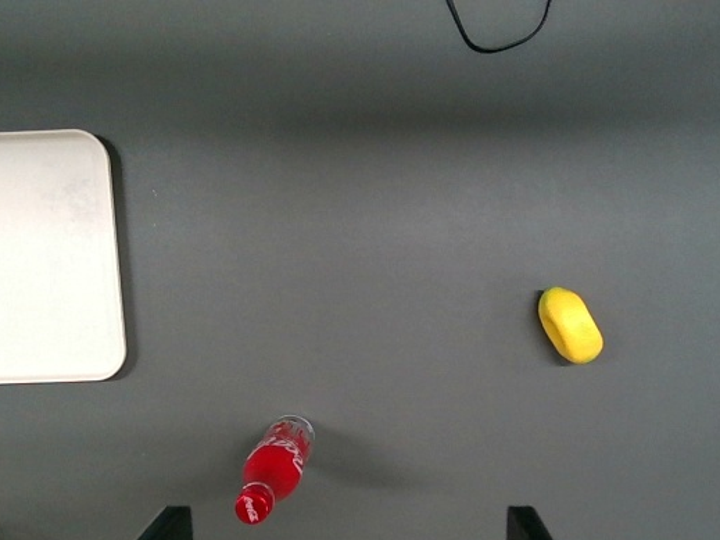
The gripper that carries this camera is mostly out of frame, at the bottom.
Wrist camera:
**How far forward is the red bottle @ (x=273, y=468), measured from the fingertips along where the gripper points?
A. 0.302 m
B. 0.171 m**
A.

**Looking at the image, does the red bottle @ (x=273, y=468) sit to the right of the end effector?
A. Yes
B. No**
B.

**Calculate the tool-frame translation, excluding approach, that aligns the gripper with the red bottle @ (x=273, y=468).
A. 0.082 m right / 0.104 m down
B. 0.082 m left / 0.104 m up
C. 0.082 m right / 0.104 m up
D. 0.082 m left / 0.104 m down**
D.

